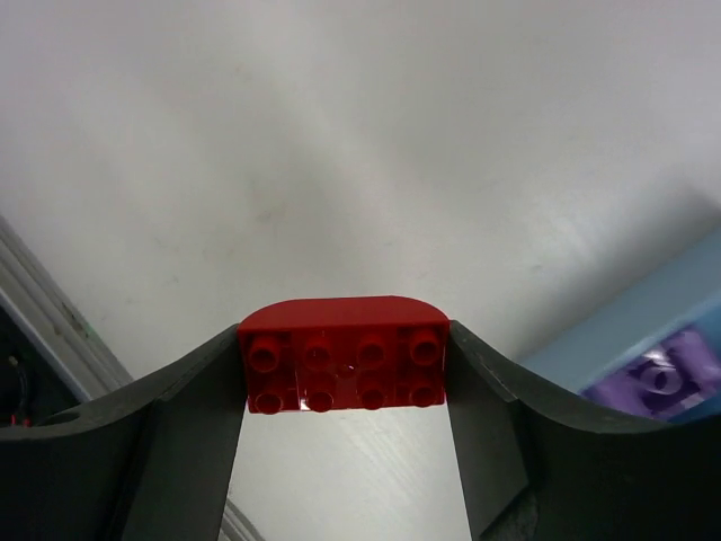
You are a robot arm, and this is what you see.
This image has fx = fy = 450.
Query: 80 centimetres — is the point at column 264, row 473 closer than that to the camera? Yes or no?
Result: Yes
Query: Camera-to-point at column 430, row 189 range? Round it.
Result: Depth: 27 centimetres.
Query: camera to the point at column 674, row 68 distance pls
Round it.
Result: Roughly 24 centimetres.
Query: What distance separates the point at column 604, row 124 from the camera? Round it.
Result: Depth: 25 centimetres.
